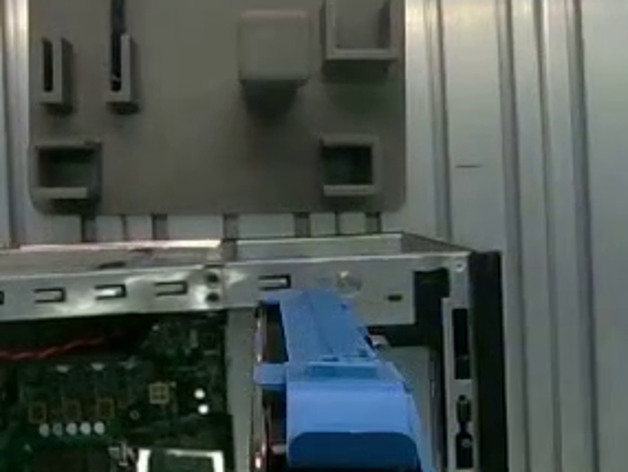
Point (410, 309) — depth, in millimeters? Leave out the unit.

325

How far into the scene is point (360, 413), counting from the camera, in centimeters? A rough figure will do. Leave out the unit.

13

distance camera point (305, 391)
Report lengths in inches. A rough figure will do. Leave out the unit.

5

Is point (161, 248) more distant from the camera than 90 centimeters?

No

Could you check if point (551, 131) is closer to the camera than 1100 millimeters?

Yes

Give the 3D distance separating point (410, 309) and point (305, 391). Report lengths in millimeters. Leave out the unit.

196

